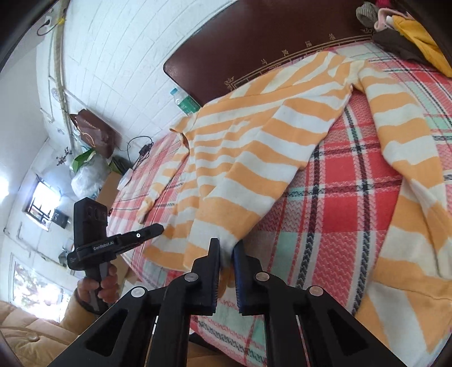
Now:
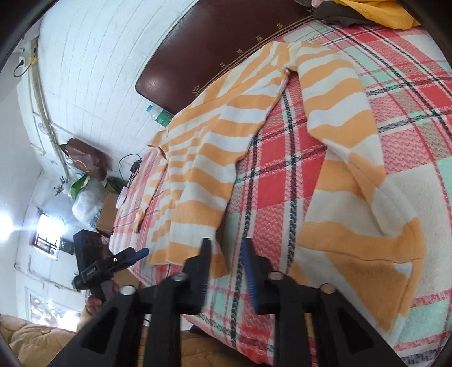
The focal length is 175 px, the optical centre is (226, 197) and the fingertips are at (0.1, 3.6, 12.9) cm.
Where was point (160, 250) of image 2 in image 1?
[175, 253]
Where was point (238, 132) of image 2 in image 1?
[293, 137]
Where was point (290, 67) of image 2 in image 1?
[354, 83]
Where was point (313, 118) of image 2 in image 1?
[392, 149]
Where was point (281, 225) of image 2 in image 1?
[353, 256]
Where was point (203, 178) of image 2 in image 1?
[250, 180]
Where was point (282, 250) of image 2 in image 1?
[352, 284]
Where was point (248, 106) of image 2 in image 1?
[307, 111]
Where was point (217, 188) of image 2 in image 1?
[267, 196]
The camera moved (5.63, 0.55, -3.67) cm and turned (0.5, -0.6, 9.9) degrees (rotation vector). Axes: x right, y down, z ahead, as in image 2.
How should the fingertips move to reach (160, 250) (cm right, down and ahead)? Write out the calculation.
Match in image 1: (175, 253)
Lens distortion: too large to triangulate
Estimated depth ~ 27.8 cm
Right of the camera ~ -11.5 cm
Down from the camera ~ 9.3 cm
From the fingertips = (right, down, depth) - fingertips = (-11.5, 9.3, 27.8) - (0.1, 3.6, 12.9) = (-11.6, 5.7, 14.9) cm
Between the fingers? no
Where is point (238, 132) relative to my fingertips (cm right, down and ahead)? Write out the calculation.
Match in image 1: (293, 137)
Lens distortion: too large to triangulate
Estimated depth ~ 22.9 cm
Right of the camera ~ 1.5 cm
Down from the camera ~ -8.9 cm
From the fingertips = (right, down, depth) - fingertips = (1.5, -8.9, 22.9) - (0.1, 3.6, 12.9) = (1.4, -12.5, 10.0) cm
Between the fingers? no
